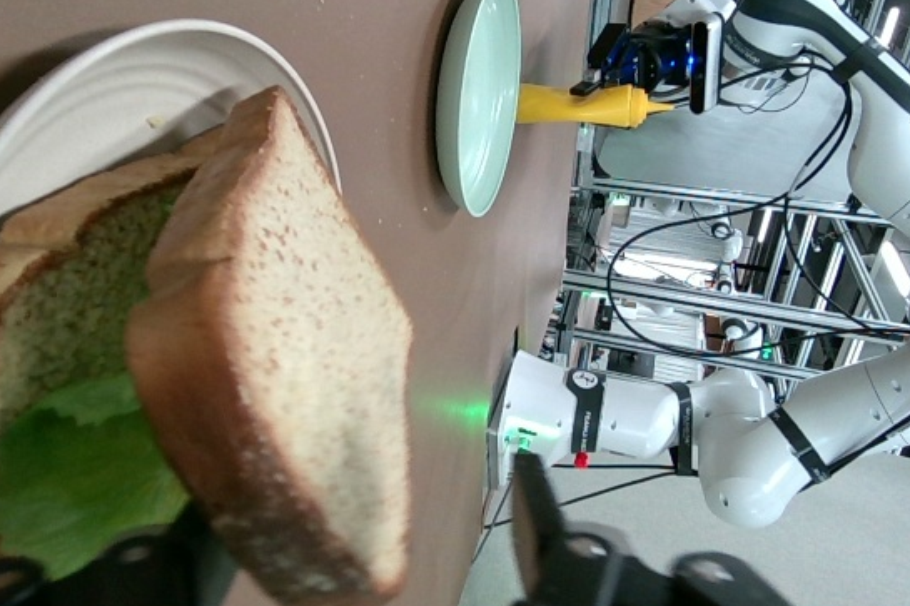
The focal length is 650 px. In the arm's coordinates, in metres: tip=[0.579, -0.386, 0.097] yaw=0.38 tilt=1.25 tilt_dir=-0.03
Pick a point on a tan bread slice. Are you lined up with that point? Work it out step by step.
Tan bread slice: pixel (271, 334)
Spot straight below the gripper: (382, 481)
Error right in the image: about -0.011 m
Error up in the image: about 0.050 m
Image right, in the arm's axes = (cos(yaw), sin(yaw)) = (cos(0.38), sin(0.38)) = (0.929, 0.371)
Image up, in the arm's axes = (-sin(yaw), cos(yaw)) = (-0.371, 0.929)
Move = error right * image right + error up * image up = -0.011 * (0.929, 0.371) + 0.050 * (-0.371, 0.929) = (-0.029, 0.042) m
Target = tip + move = (0.579, -0.386) + (-0.029, 0.042) = (0.550, -0.344) m
Distance to move = sqrt((-0.029)^2 + 0.042^2) = 0.051 m
Lined up (within 0.02 m)? 0.051 >= 0.02, so no
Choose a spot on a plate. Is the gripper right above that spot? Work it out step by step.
Plate: pixel (152, 87)
Spot straight below the gripper: (382, 481)
Error right in the image: about 0.057 m, after correcting for the viewing angle (in raw pixels, the point is left of the landing spot)
Error up in the image: about 0.081 m
Image right, in the arm's axes = (cos(yaw), sin(yaw)) = (cos(0.38), sin(0.38)) = (0.929, 0.371)
Image up, in the arm's axes = (-sin(yaw), cos(yaw)) = (-0.371, 0.929)
Move = error right * image right + error up * image up = 0.057 * (0.929, 0.371) + 0.081 * (-0.371, 0.929) = (0.023, 0.096) m
Target = tip + move = (0.579, -0.386) + (0.023, 0.096) = (0.602, -0.290) m
Distance to move = sqrt(0.023^2 + 0.096^2) = 0.099 m
Lined up (within 0.02 m)? 0.099 >= 0.02, so no
